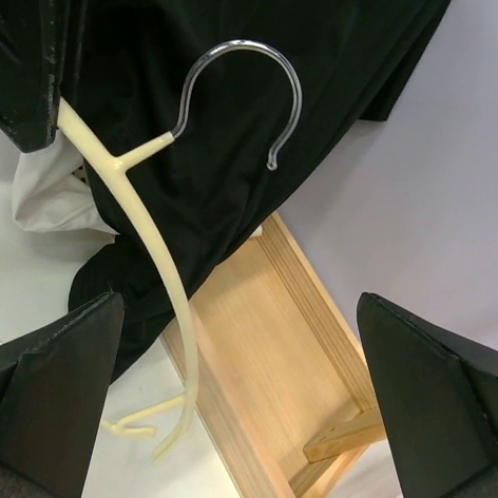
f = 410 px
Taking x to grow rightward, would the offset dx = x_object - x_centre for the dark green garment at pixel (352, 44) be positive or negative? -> positive
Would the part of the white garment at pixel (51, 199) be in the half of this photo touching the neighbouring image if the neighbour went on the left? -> yes
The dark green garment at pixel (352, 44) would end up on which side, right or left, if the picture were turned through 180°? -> left
